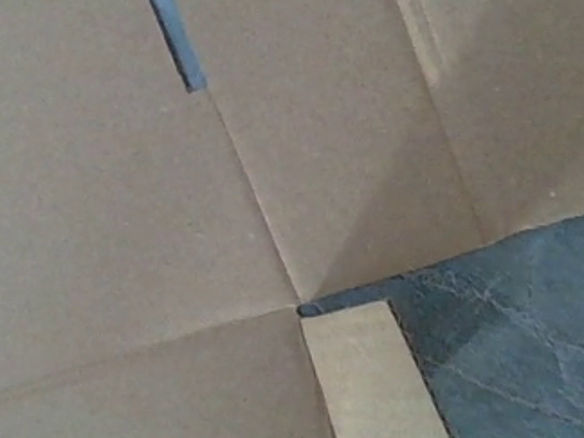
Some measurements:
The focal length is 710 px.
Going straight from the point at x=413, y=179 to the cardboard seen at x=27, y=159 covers 86 millimetres.
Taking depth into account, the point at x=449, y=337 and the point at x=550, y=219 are 31 millimetres apart.
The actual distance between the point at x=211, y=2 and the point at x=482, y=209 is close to 66 millimetres.
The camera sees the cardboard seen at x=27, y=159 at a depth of 158 millimetres.
